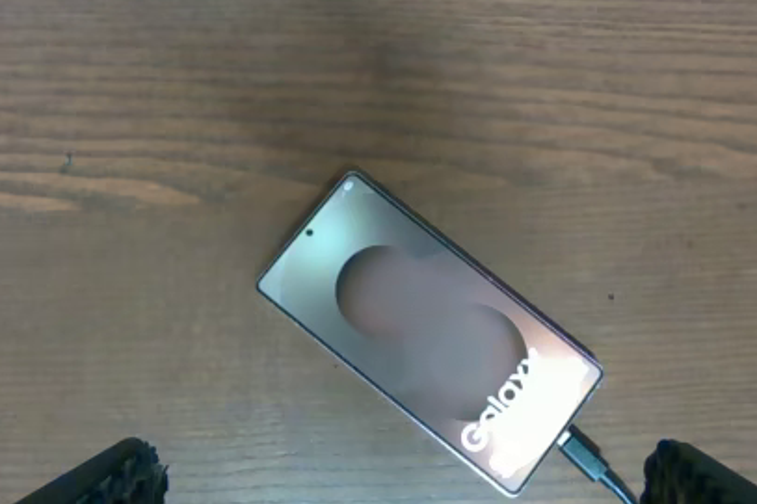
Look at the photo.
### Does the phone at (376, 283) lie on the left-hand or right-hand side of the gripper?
Left

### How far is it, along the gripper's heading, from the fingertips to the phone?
0.190 meters

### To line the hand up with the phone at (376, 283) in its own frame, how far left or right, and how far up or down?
Left 0.015 meters, down 0.067 meters

